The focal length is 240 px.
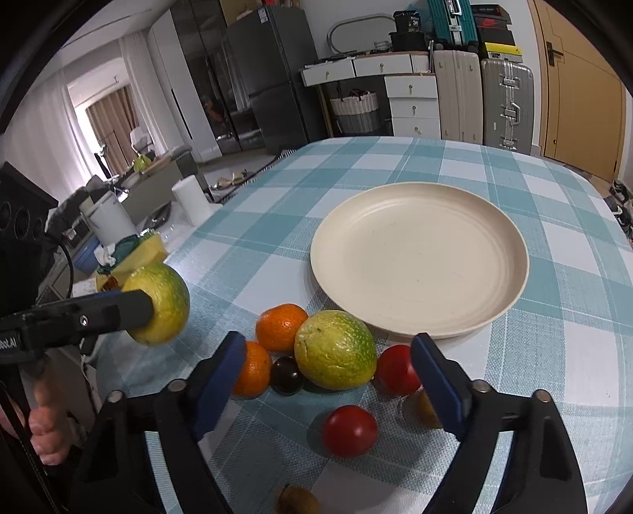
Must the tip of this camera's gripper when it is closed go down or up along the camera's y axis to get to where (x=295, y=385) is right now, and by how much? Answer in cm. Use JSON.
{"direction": "down", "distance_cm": 3.9}

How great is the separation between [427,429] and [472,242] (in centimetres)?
17.8

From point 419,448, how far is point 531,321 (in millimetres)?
134

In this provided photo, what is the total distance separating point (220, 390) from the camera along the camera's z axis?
0.256 ft

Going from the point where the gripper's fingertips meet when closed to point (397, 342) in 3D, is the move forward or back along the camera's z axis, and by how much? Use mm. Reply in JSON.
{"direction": "forward", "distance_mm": 38}

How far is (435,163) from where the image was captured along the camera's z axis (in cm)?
36.1

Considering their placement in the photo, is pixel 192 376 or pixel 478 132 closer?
pixel 192 376

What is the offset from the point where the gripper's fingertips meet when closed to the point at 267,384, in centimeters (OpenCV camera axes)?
(-4.4, 4.2, 2.6)

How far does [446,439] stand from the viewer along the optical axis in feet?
0.365

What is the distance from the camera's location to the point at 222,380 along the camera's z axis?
81 mm

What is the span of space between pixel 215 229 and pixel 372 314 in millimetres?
296

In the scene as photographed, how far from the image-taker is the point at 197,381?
69mm

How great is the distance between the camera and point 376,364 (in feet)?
0.462

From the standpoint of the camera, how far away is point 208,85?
1.943 meters

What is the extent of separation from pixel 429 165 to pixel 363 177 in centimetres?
12.2

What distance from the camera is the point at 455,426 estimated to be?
60mm

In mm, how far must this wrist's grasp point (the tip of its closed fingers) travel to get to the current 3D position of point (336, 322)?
14

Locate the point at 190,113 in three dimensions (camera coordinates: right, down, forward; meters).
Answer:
(-1.788, -2.074, 2.256)

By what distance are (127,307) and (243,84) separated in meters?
2.680

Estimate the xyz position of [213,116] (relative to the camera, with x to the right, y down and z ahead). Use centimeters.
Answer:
(-142.8, -196.4, 230.6)

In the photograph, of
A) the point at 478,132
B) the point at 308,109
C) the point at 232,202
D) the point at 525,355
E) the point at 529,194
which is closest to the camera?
the point at 525,355

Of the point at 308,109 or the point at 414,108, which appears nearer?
the point at 414,108

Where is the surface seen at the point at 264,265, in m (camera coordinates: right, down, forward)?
(-0.070, -0.009, 0.263)

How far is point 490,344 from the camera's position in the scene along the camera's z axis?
0.145m

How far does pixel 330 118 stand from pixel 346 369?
2490mm

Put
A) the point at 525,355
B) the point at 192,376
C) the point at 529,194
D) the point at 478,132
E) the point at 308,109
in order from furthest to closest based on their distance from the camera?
the point at 308,109
the point at 478,132
the point at 529,194
the point at 525,355
the point at 192,376

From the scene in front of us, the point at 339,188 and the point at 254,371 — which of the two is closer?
the point at 254,371
